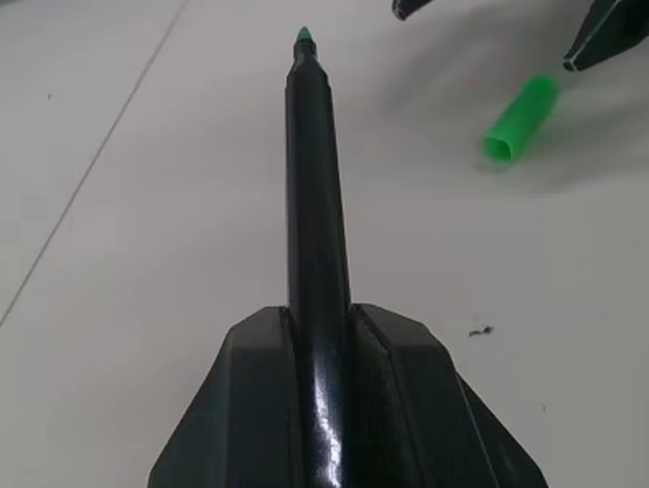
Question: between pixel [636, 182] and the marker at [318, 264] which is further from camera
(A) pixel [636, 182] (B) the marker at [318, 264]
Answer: A

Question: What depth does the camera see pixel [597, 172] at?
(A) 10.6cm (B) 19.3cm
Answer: B

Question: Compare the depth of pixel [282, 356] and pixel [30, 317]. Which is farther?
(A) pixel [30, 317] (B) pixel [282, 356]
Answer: A

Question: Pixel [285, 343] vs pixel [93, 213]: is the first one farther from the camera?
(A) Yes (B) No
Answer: B

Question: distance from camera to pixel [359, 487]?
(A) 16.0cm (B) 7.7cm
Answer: B

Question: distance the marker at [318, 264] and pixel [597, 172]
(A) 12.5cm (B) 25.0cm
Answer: A

